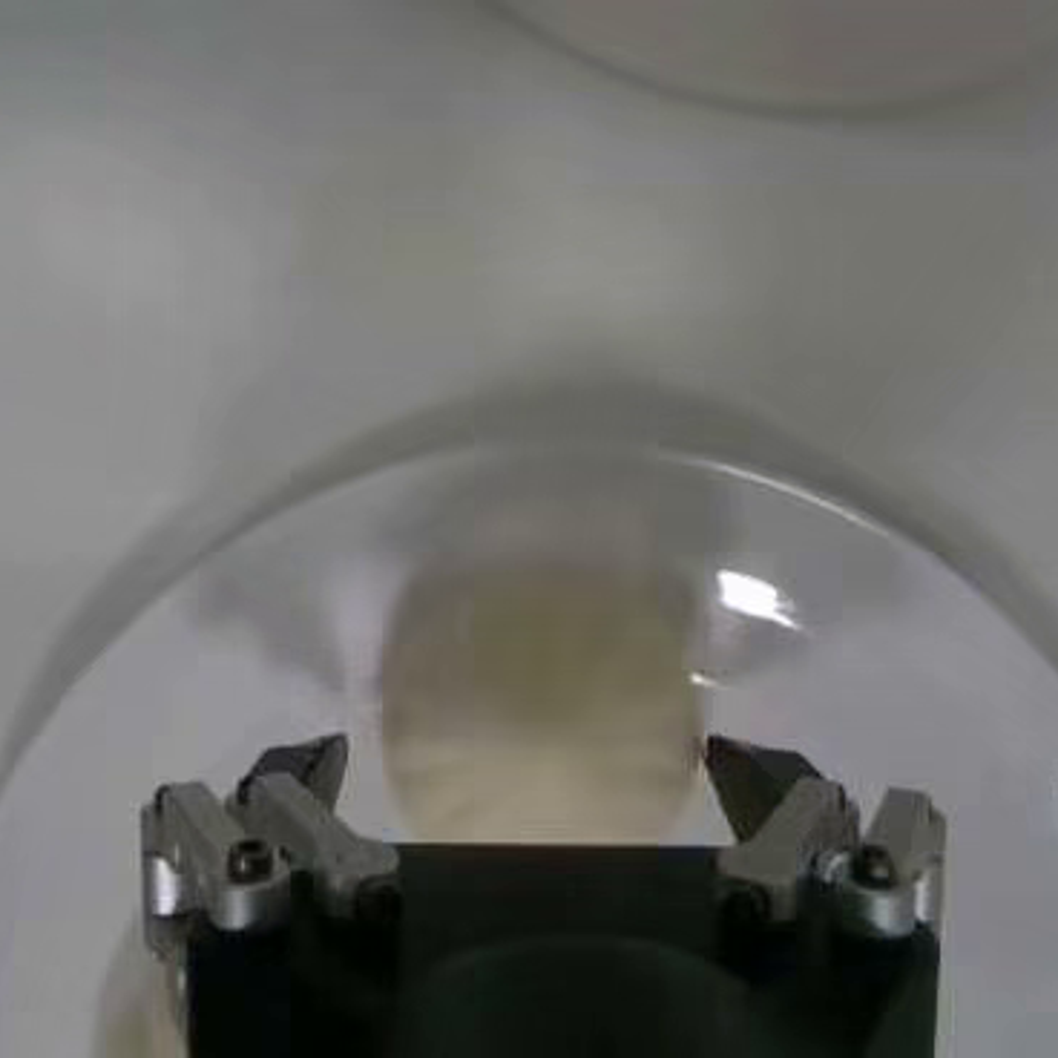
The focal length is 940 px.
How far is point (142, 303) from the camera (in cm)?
26.5
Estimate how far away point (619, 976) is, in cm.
12.8
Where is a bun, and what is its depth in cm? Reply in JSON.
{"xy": [533, 697], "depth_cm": 25.1}
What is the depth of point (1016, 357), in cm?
27.0
